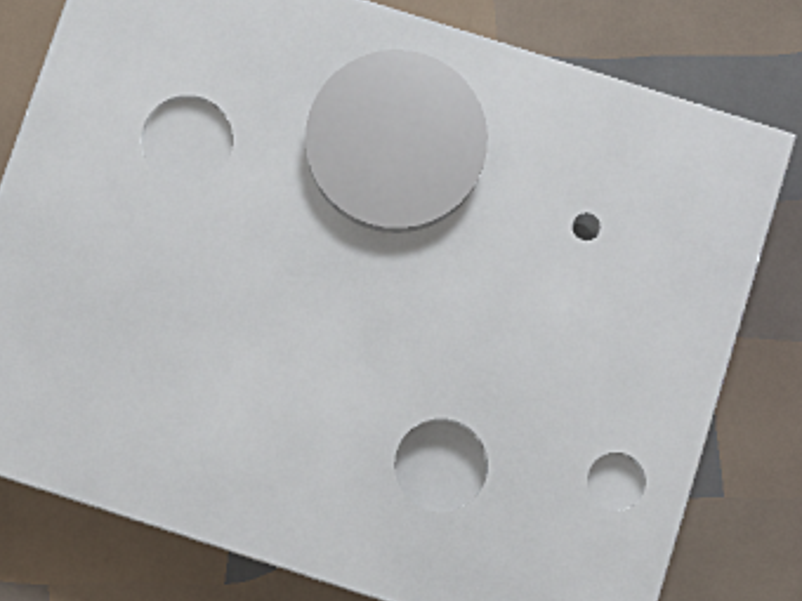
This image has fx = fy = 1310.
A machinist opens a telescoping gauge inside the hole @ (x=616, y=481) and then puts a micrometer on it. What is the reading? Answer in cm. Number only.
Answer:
1.5
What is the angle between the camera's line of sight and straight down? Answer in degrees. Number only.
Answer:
10
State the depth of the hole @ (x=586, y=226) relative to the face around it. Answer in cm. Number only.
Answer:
1.3
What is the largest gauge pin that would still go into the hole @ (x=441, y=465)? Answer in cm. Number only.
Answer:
2.4
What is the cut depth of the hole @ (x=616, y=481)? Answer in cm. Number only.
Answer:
0.4
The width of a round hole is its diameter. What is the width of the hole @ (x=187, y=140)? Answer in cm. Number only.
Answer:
2.4
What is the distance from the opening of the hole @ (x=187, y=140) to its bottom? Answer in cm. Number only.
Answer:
0.3
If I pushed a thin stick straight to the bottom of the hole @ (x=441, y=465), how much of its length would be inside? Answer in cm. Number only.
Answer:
0.7
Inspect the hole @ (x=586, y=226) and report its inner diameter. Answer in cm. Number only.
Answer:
0.8
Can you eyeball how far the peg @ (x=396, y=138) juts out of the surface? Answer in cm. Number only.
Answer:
0.6
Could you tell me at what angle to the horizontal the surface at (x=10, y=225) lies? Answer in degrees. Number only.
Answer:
0
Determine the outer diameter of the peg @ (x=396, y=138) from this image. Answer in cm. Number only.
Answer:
4.7
